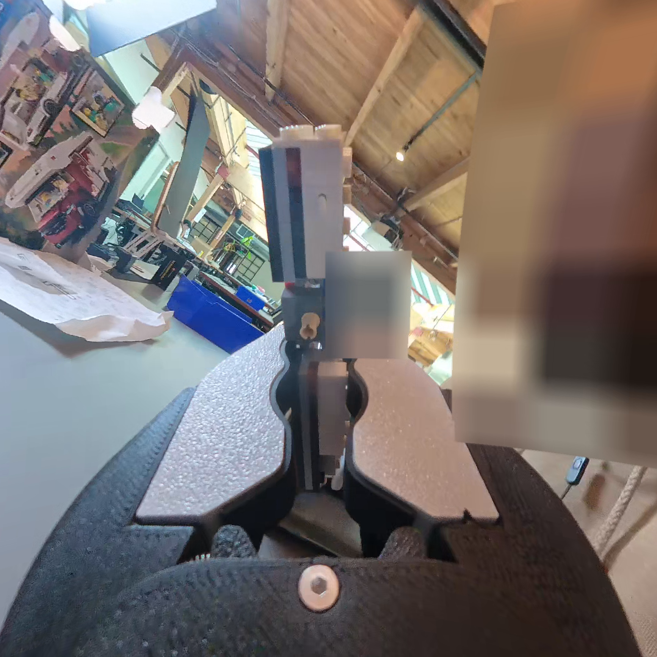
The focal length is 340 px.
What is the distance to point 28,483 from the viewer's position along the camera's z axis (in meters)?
0.16

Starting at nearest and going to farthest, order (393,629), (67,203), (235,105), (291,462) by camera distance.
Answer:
1. (393,629)
2. (291,462)
3. (67,203)
4. (235,105)

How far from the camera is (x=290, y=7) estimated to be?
12.417ft

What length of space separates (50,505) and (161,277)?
114.5cm

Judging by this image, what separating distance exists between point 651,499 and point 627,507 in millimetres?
14

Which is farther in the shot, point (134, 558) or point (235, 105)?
point (235, 105)

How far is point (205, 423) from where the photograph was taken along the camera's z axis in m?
0.08

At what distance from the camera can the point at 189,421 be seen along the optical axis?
8.1cm

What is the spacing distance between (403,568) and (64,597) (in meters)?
0.05

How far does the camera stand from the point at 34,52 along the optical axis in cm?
40.1

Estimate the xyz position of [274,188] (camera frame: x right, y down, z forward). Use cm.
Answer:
(-1.4, -3.6, 9.2)

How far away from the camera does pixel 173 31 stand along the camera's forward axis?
15.632ft

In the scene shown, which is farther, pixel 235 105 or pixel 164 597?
pixel 235 105

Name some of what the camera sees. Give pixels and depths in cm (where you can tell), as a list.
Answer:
- partly built lego assembly [304, 207]: 9.2 cm
- grey table [24, 432]: 19.1 cm
- unfolded instruction sheet [33, 282]
- lego box [15, 102]: 40.8 cm

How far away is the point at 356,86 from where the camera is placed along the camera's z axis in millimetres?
4110

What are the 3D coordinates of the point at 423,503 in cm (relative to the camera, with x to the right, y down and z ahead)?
(1.8, 3.4, 6.4)

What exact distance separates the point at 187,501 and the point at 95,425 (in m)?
0.23

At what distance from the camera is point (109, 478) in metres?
0.07
